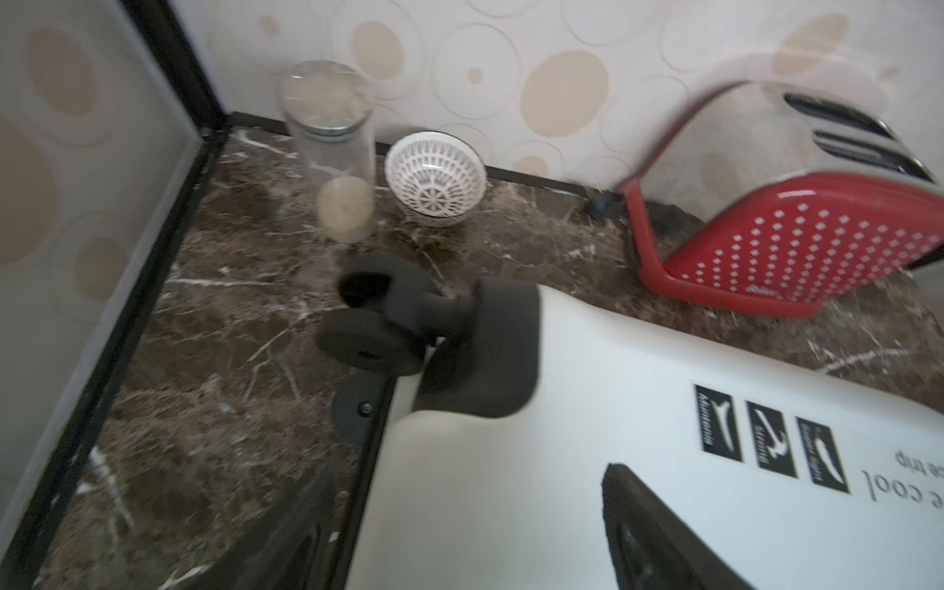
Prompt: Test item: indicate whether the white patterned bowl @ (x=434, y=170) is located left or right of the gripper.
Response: left

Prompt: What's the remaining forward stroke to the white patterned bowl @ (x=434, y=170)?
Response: 36.9 cm

